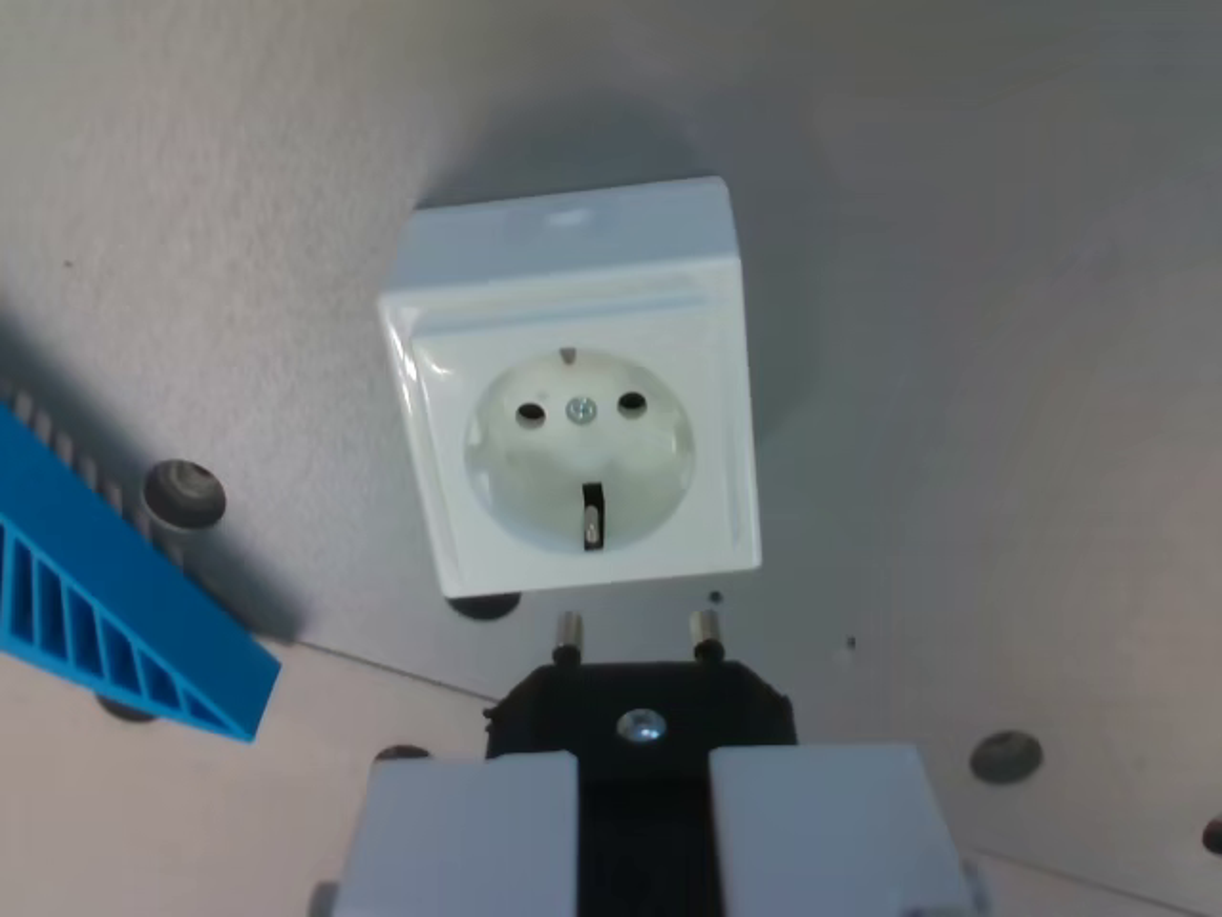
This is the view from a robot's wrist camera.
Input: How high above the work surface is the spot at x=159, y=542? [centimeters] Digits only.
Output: 0.0
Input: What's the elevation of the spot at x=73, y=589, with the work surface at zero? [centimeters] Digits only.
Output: 2.6
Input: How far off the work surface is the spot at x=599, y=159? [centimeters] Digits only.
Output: 0.0
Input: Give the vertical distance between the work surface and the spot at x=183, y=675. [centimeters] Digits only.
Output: 3.1
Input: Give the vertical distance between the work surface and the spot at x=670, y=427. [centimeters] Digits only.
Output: 4.0
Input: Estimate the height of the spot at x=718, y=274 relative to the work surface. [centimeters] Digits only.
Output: 4.6
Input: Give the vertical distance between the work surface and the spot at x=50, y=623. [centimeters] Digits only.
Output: 2.7
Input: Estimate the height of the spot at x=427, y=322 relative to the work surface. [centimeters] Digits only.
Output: 4.8
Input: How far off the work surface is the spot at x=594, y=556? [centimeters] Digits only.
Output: 4.9
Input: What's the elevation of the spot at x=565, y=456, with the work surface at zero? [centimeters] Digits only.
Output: 3.3
